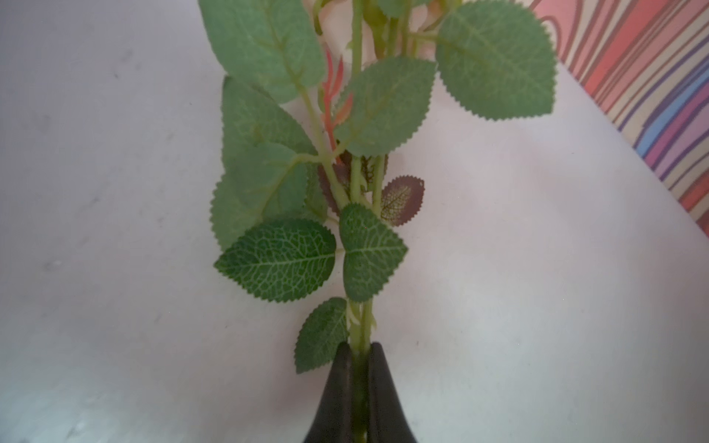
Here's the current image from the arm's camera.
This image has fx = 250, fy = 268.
Say the depth of the peach spray seen at <360, 325>.
Answer:
84 millimeters.
is the surface at <544, 316> closer than 400 millimeters to the camera
Yes or no?
Answer:
Yes.
Is the surface at <648, 183> more than 400 millimeters from where the picture was taken? Yes or no?
Answer:
No.
Work out which of the surface at <349, 359> and the surface at <576, 199> is closer to the camera.
Answer:
It looks like the surface at <349, 359> is nearer.
